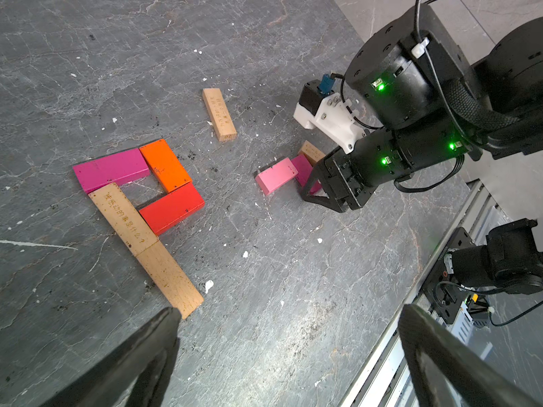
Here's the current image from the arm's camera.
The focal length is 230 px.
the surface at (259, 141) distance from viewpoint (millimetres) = 352
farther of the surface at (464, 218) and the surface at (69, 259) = surface at (464, 218)
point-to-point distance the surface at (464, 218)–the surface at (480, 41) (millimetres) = 376
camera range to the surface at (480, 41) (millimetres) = 458
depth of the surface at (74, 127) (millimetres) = 268
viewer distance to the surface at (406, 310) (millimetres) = 90
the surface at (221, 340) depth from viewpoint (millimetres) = 249
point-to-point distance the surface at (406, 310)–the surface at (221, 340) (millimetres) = 213
